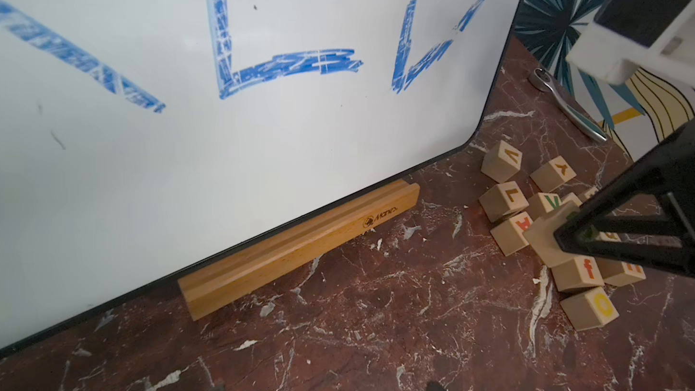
Tell me how wide the wooden stand @ column 232, row 277 is. I need it in cm. Tell me briefly. Answer: The width of the wooden stand @ column 232, row 277 is 2.4cm.
how big is the wooden stand @ column 232, row 277 lengthwise
I need it in cm. Use a full sentence. Answer: Lengthwise, the wooden stand @ column 232, row 277 comes in at around 18.8cm.
What is the distance between the cube @ column 554, row 171 and the wooden stand @ column 232, row 277, measured point to point? I need it in cm. Use a full sentence. Answer: The estimated distance from the wooden stand @ column 232, row 277 to the cube @ column 554, row 171 is 39.9cm.
